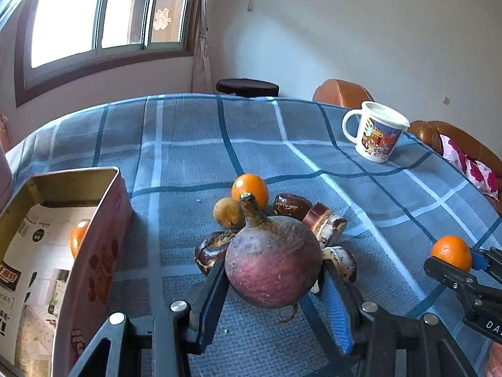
Query: With image x growing to the right, if the target is the white mug and the gripper is at the beet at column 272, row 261, is the error (target x minus gripper x) positive or negative?
Result: positive
Query: If the white mug is tapped gently on its left side as the camera sees it, so it shifts a bit, are the beet and the white mug further apart or closer together afterwards?
Result: further apart
Query: If you scatter-plot the objects' pixel coordinates on matplotlib's default y-up axes without inverting them, which of the beet or the white mug is plotted lower?
Result: the white mug
Query: Which of the white mug or the beet sits with a smaller gap to the image's upper border?
Result: the white mug
